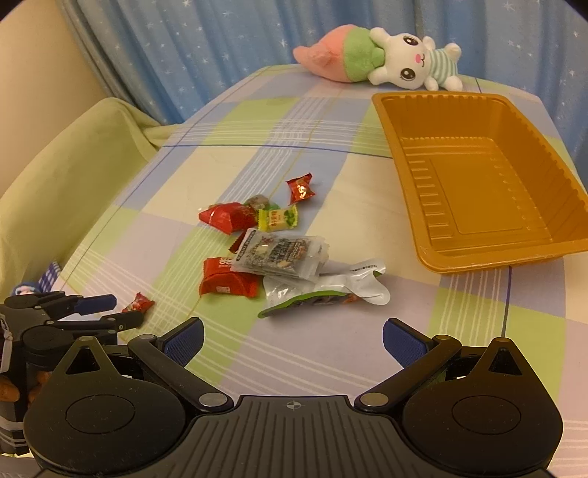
What's the distance to the orange tray at (477,176) from the camera position? Answer in a sentence.
The orange tray at (477,176) sits 27.7 centimetres from the camera.

Guess how far the spot at pixel (89,143) is from the lens. Answer in a sentence.
The z-distance from the camera to the spot at pixel (89,143) is 93.8 centimetres.

From where this photo was taken, how far away is the silver pouch at (331,293)? Answer in a sentence.
Judging by eye, the silver pouch at (331,293) is 21.9 centimetres from the camera.

I'd like the distance from the camera to the small red candy at (138,303). Answer in a sentence.
The distance from the camera to the small red candy at (138,303) is 27.6 centimetres.

How far from the camera would you say the spot at pixel (191,252) is? Answer in a sentence.
The z-distance from the camera to the spot at pixel (191,252) is 32.2 centimetres.

